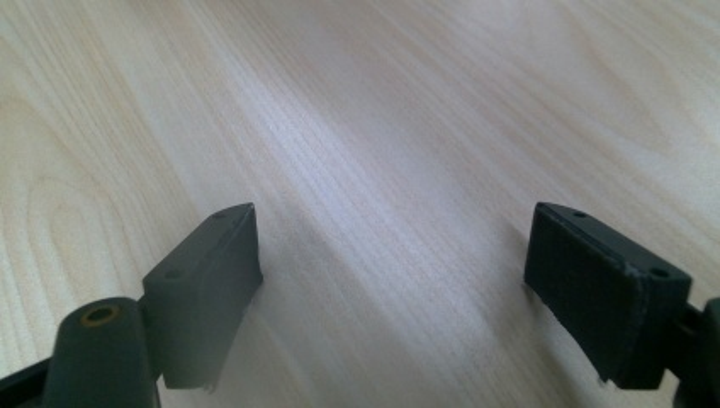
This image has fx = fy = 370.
1. Give the depth of the spot at pixel (51,26) relative to the camera.
14.1 cm
2. Give the depth of the spot at pixel (474,364) relative to the camera.
9.8 cm
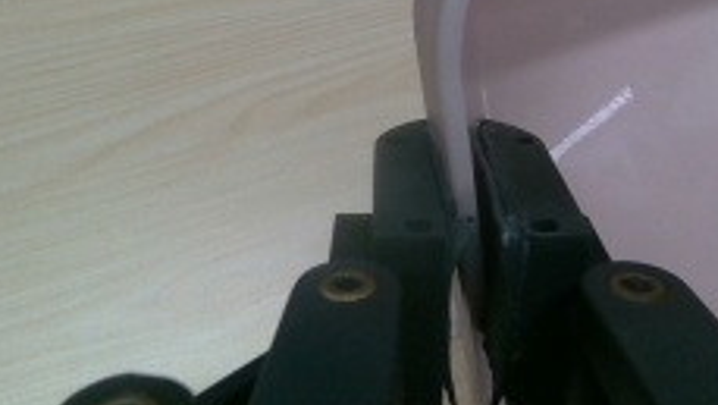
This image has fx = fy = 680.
3. Give the depth of the spot at pixel (205,318) relative to the camera.
28.4 cm
4. Give the depth of the spot at pixel (333,102) relative to the camera.
31.2 cm
